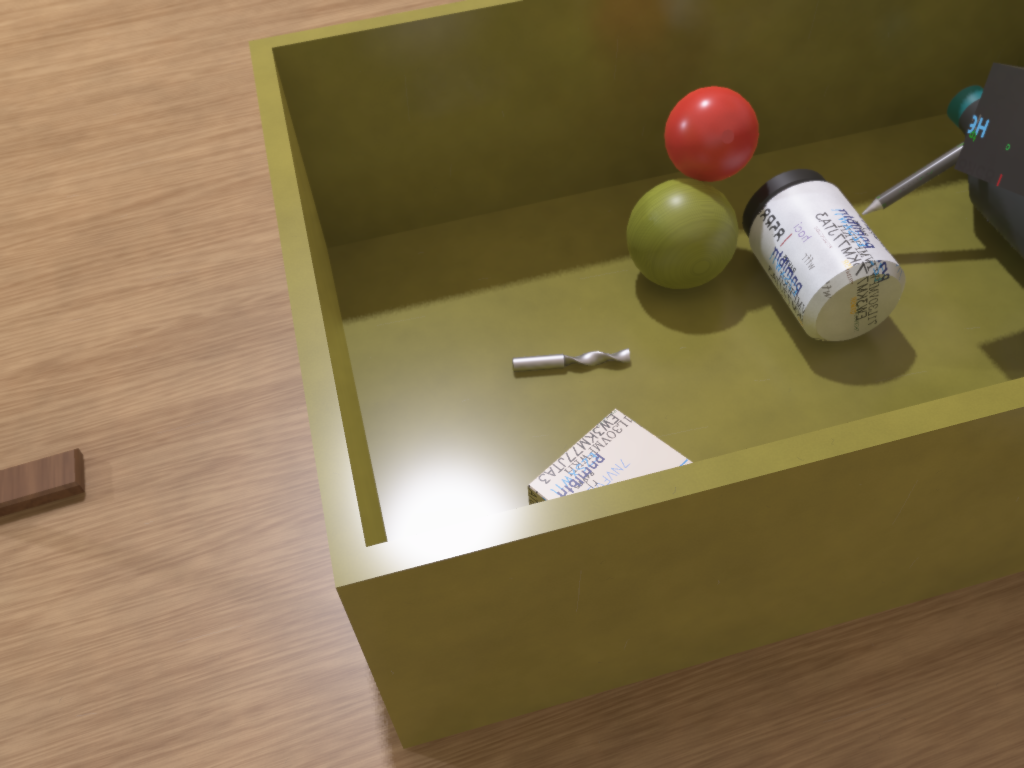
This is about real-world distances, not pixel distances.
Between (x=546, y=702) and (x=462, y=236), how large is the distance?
1.210 feet

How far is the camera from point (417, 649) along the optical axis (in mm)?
394

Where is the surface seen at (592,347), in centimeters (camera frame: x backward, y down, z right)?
(-63.4, -2.5, 5.4)

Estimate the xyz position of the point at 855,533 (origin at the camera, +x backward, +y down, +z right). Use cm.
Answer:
(-42.2, 6.7, 15.5)

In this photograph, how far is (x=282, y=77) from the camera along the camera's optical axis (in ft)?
1.980

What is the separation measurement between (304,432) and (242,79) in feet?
1.439

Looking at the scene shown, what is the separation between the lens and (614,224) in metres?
0.713

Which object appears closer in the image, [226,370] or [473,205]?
[226,370]

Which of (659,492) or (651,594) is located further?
(651,594)

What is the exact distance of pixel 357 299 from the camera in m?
0.677

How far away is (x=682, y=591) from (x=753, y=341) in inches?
10.11

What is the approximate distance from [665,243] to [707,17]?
17.2 cm

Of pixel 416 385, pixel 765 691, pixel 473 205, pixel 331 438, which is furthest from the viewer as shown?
pixel 473 205

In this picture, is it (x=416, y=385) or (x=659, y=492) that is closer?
(x=659, y=492)

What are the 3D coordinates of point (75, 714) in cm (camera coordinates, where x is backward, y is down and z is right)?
(-49.2, 17.4, -22.9)

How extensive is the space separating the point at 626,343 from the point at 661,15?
0.227 meters

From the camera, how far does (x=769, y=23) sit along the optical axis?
2.196 feet

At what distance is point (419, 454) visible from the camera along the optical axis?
1.916 ft

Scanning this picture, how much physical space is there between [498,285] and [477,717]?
0.319 meters

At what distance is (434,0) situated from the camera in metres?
0.957

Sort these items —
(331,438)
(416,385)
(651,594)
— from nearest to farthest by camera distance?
(331,438) → (651,594) → (416,385)

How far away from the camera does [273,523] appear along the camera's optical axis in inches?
22.09

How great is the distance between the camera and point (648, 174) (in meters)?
0.744
